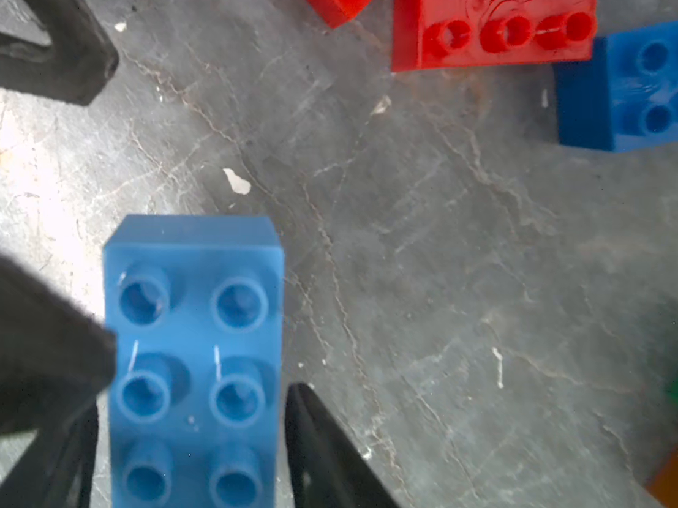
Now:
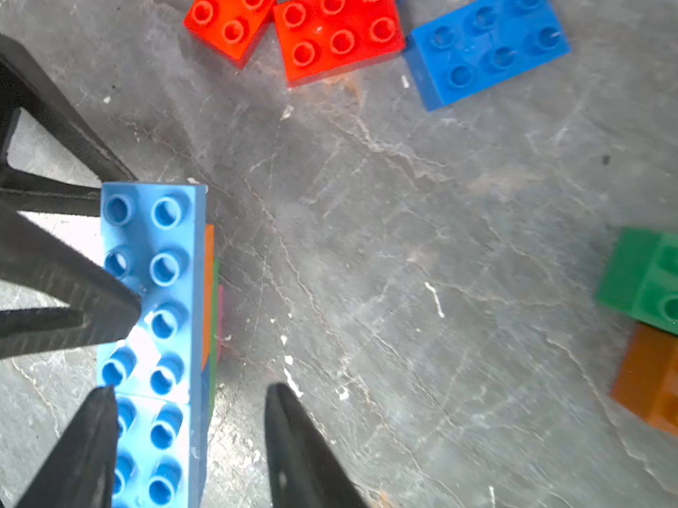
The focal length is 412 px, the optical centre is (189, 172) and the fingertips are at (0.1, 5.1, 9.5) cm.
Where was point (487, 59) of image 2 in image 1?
out of view
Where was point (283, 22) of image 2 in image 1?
out of view
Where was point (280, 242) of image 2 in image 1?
[332, 274]
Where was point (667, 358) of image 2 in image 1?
out of view
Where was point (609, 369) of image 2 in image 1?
[654, 462]
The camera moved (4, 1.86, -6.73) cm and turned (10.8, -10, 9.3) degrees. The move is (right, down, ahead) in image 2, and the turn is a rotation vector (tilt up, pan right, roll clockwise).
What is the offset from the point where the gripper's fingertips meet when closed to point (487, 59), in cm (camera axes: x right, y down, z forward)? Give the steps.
Match in image 1: out of view, so can't triangulate
Depth: about 15.9 cm
Right of the camera: about 11.6 cm
Down from the camera: about -4.1 cm
From the fingertips = (right, down, depth) - fingertips = (11.6, -4.1, 15.9) - (0.1, 5.1, 9.5) = (11.5, -9.2, 6.4) cm
If I closed now, would that point be between the fingertips? no
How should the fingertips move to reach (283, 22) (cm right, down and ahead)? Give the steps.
Match in image 1: out of view, so can't triangulate
Depth: about 17.9 cm
Right of the camera: about 4.1 cm
Down from the camera: about -6.0 cm
From the fingertips = (right, down, depth) - fingertips = (4.1, -6.0, 17.9) - (0.1, 5.1, 9.5) = (4.0, -11.1, 8.4) cm
If I closed now, would that point be between the fingertips? no
